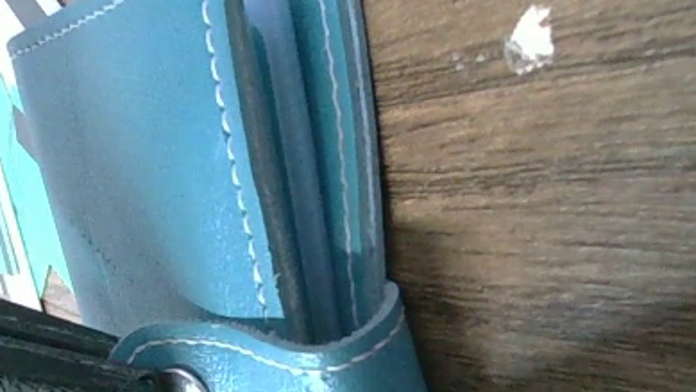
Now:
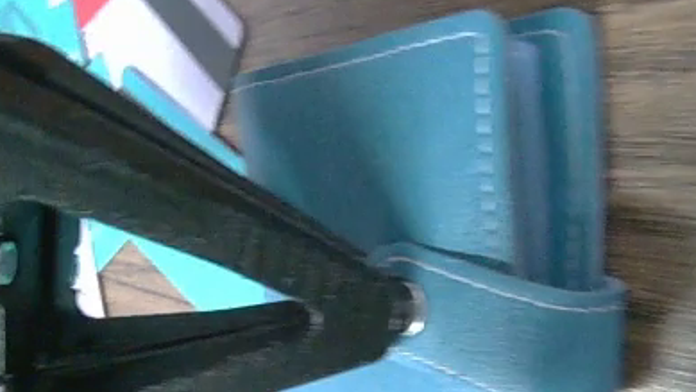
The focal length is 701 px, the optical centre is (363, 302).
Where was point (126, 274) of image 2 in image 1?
[57, 298]
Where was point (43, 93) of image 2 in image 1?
moved
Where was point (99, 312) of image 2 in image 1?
hidden
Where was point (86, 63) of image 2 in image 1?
out of view
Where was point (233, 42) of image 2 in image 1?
hidden
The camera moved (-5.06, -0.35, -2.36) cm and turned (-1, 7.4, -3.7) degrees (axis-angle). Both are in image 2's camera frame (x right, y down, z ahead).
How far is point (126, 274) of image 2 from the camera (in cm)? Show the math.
Match in image 1: (57, 298)
Lens distortion: small
Corrected for the turn = (57, 298) rotated by (1, -7.4, 3.7) degrees = (-57, 261)
Shift in x = -57 − 126 = -183 px
Pixels from centre = -57 − 363 = -420 px
Depth = (focal length × move right − pixels from centre × move ahead) / shift = (701 × (-5.06) − (-420) × (-2.36)) / (-183) = (-3547.06 − 991.2) / (-183) = -4538.26 / (-183) = 24.8 cm
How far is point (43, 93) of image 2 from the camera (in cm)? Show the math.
Match in image 1: it moved, so can't triangulate
Estimated depth ≈ 8.7 cm
